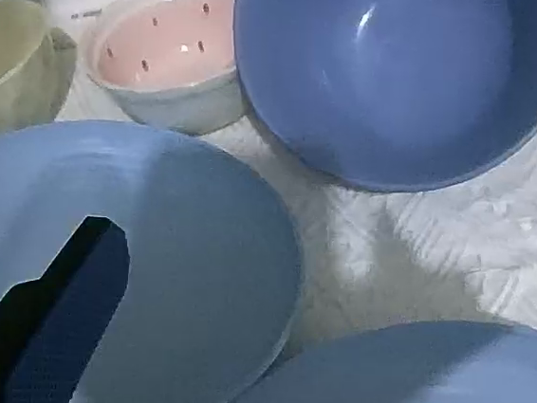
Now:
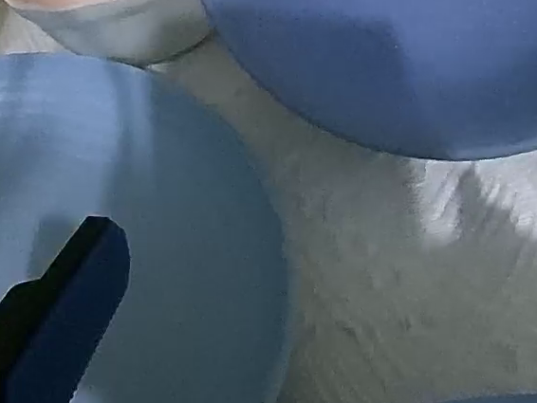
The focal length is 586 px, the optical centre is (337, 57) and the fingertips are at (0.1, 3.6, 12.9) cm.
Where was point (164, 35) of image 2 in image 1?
[210, 113]
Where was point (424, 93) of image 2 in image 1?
[386, 154]
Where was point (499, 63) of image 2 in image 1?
[436, 137]
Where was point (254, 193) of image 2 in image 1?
[274, 220]
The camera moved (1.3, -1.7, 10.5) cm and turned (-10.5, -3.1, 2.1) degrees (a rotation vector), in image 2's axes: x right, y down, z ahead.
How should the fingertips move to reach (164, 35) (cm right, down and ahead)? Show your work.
Match in image 1: (210, 113)
Lens distortion: small
Corrected for the turn = (210, 113) rotated by (10.5, 3.1, -2.1) degrees = (243, 9)
Parallax in x = 243 - 164 = 79 px
Pixels from centre = 243 - 337 = -94 px
Depth = (focal length * move right - pixels from centre * move ahead) / parallax = (586 * 1.3 - (-94) * 10.5) / 79 = (761.8 - (-987)) / 79 = 1748.8 / 79 = 22.1 cm
Right of the camera ~ -6.8 cm
Down from the camera ~ -0.9 cm
Offset = (right, down, depth) - fingertips = (-6.8, -0.9, 22.1) - (0.1, 3.6, 12.9) = (-6.9, -4.5, 9.2) cm
Between the fingers? no
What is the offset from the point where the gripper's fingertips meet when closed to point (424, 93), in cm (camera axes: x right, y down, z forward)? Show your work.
Match in image 1: (386, 154)
Lens distortion: small
Corrected for the turn = (386, 154) rotated by (10.5, 3.1, -2.1) degrees = (419, 44)
Parallax in y = 44 - 93 = -49 px
Pixels from centre = 44 - 57 = -13 px
Depth = (focal length * move down - pixels from centre * move ahead) / parallax = (586 * (-1.7) - (-13) * 10.5) / (-49) = (-996.2 - (-136.5)) / (-49) = -859.7 / (-49) = 17.5 cm
Right of the camera = (x - centre x) * depth / focal length = (424 - 337) * 17.5 / 586 = 2.6 cm
Down from the camera = (y - centre y) * depth / focal length = (93 - 57) * 17.5 / 586 = 1.1 cm
Offset = (right, down, depth) - fingertips = (2.6, 1.1, 17.5) - (0.1, 3.6, 12.9) = (2.5, -2.5, 4.6) cm
Between the fingers? no
